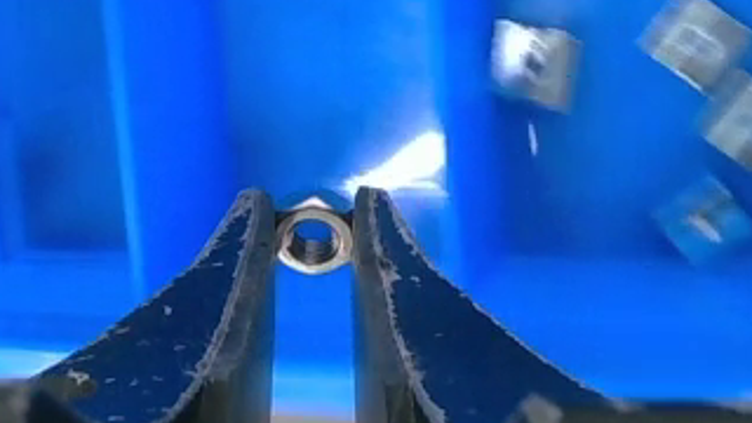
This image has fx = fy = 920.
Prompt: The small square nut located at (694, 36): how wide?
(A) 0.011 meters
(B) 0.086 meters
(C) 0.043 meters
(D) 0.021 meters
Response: (D) 0.021 meters

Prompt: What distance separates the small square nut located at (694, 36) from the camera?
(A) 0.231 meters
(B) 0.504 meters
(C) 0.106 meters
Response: (A) 0.231 meters

